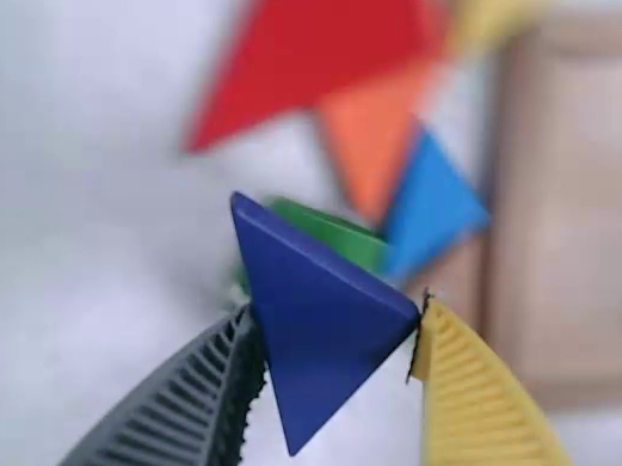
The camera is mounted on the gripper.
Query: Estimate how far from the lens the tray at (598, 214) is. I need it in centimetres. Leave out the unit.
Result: 15.5
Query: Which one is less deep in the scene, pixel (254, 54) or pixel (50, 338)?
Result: pixel (254, 54)
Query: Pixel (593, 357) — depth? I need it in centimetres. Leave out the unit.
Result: 16.7
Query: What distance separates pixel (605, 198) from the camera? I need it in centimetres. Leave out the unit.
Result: 15.4
